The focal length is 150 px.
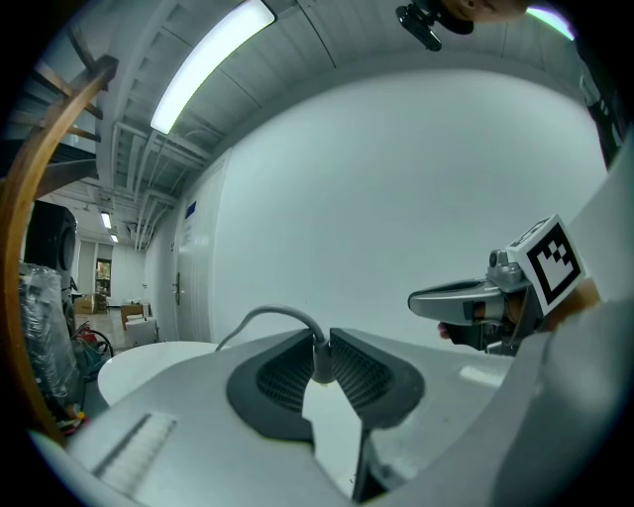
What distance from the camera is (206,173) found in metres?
1.10

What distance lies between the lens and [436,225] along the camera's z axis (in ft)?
1.15

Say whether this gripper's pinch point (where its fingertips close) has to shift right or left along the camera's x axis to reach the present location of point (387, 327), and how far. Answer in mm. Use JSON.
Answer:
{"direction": "right", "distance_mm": 187}

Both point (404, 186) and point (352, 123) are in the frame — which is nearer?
point (404, 186)

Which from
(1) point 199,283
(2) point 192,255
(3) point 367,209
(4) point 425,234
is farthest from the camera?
(2) point 192,255

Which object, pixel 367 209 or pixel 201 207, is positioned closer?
pixel 367 209

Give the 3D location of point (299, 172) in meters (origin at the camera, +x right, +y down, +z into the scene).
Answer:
(-0.083, -0.348, 0.585)

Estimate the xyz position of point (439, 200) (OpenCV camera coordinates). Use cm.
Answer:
(34.8, -15.7, 35.1)

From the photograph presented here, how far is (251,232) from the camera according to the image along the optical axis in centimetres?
67.1

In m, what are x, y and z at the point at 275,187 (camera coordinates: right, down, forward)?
(-0.198, -0.308, 0.636)

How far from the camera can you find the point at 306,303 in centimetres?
50.0

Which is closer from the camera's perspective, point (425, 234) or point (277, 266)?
point (425, 234)

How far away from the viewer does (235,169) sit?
0.84m

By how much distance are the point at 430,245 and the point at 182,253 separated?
1.77 metres

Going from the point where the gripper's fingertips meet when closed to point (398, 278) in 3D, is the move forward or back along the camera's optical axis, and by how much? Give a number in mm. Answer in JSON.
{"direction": "forward", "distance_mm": 275}

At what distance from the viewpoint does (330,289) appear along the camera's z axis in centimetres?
47.0

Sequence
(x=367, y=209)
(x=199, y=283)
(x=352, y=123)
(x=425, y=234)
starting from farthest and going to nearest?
(x=199, y=283) > (x=352, y=123) > (x=367, y=209) > (x=425, y=234)

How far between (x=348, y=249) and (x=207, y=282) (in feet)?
2.93

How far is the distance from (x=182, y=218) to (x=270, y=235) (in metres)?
1.47

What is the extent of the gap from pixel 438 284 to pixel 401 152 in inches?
17.18

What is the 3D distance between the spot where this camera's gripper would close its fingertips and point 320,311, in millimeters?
388

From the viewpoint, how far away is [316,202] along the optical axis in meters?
0.53

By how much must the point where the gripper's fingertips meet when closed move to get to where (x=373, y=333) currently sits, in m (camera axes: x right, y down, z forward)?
(0.151, 0.176, 0.283)

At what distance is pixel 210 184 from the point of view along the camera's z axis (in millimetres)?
1007

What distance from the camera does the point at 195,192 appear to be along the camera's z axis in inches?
46.31

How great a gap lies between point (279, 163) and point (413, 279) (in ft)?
2.42

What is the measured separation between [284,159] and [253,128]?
62.2 cm
